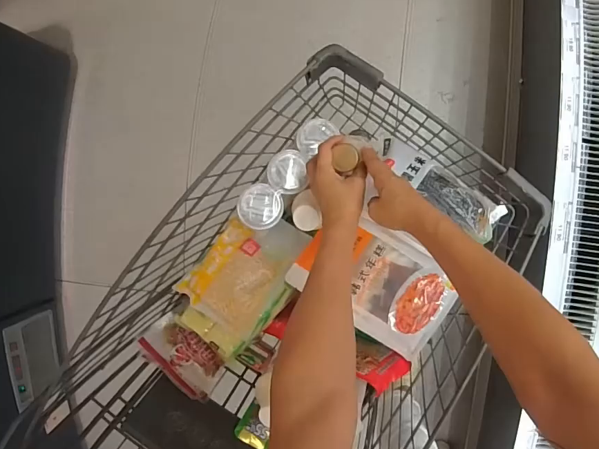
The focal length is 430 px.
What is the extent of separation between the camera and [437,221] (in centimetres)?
42.6

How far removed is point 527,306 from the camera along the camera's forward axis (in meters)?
0.298

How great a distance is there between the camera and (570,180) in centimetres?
69.2

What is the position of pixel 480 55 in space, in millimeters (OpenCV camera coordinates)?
(516, -527, 1132)

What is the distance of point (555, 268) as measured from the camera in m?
0.703

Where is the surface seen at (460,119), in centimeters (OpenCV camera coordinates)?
(45.9, -31.7, 116.1)

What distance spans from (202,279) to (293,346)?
327 mm

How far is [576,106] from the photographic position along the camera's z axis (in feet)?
2.255

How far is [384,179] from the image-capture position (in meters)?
0.517

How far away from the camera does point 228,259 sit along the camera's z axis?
677 millimetres

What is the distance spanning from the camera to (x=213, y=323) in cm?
65.6

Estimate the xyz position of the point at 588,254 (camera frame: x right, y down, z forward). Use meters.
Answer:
(0.563, 0.053, 0.695)

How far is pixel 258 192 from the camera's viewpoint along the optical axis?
0.645 m

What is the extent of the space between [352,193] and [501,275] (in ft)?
0.784
